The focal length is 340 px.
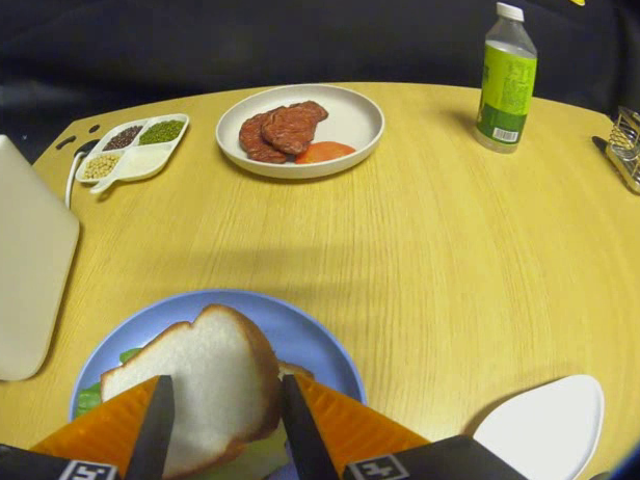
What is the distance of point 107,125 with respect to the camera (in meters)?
0.509

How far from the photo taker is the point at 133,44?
460 millimetres

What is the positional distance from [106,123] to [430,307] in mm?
635

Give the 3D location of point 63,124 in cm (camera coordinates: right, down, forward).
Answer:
(-58.3, -33.2, 59.6)

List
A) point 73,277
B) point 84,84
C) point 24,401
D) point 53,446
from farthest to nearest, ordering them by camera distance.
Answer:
point 84,84
point 73,277
point 24,401
point 53,446

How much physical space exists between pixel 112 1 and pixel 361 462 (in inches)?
28.44

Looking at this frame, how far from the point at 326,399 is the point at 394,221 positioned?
215 millimetres

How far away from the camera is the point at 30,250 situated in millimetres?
217

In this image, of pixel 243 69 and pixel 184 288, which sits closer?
pixel 184 288

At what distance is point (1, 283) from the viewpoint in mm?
175

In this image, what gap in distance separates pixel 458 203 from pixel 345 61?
0.378m

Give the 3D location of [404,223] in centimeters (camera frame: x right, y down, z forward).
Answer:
(7.8, -1.7, 30.3)

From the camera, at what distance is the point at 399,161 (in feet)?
1.209

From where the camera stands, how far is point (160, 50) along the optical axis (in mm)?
481

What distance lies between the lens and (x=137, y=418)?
9.3 centimetres

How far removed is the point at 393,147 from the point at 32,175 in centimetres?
39.4

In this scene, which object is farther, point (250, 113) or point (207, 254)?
point (250, 113)

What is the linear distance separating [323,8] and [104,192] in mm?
477

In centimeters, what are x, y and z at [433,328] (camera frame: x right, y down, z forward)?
(8.5, 7.1, 23.1)

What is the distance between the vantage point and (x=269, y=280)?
0.888 ft

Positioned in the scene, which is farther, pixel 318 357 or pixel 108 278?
pixel 108 278

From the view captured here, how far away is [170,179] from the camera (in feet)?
1.254

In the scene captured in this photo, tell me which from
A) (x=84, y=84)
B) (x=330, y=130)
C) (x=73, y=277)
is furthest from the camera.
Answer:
(x=84, y=84)
